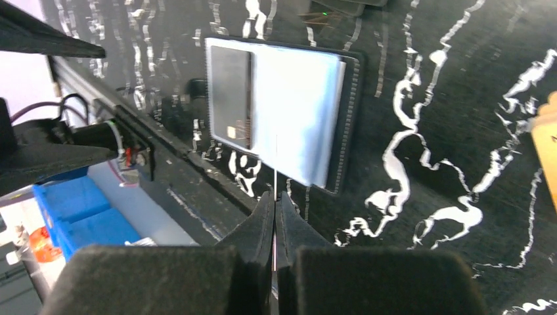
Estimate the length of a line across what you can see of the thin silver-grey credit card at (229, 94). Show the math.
Physical size ≈ 8.4 cm
Opposite edges: (229, 48), (229, 142)
Size in the image = 142 − 48 = 94 px
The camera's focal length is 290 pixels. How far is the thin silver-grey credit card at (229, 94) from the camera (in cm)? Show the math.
Distance from the camera = focal length × physical size / size in the image = 290 × 8.4 / 94 = 25.9 cm
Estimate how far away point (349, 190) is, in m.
0.215
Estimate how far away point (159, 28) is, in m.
0.311
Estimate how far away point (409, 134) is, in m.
0.173
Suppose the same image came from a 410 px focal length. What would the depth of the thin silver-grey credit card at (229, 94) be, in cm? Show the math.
Distance from the camera = focal length × physical size / size in the image = 410 × 8.4 / 94 = 36.6 cm
